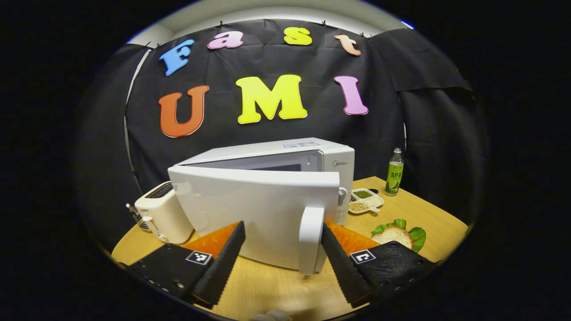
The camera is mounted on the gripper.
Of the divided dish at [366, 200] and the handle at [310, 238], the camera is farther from the divided dish.
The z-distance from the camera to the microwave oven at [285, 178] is 5.5 in.
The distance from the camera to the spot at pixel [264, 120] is 25.0 in.
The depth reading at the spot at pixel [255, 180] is 5.7 in.
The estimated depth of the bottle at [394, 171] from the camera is 15.5 in.
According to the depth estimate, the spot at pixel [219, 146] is 23.9 in from the camera.
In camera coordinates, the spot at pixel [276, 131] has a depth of 25.8 in.
